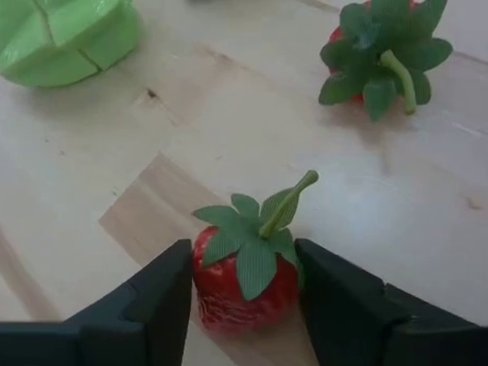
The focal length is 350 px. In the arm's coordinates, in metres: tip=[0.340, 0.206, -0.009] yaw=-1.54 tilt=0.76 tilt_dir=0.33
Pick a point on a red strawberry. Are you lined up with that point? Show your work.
Red strawberry: at (244, 278)
Where the gripper would land if lowered straight down: (245, 252)
Error right in the image ≈ 0.002 m
Error up in the image ≈ -0.010 m
Image right, in the arm's axes = (cos(yaw), sin(yaw)) = (cos(-1.54), sin(-1.54)) = (0.031, -1.000)
Image up, in the arm's axes = (-sin(yaw), cos(yaw)) = (1.000, 0.031)
Move = error right · image right + error up · image up = 0.002 · (0.031, -1.000) + (-0.010) · (1.000, 0.031) = (-0.010, -0.002) m
Target = tip + move = (0.340, 0.206) + (-0.010, -0.002) = (0.330, 0.204) m
Distance to move = √((-0.010)² + (-0.002)²) = 0.010 m
Lined up (within 0.02 m)? 0.010 < 0.02, so yes
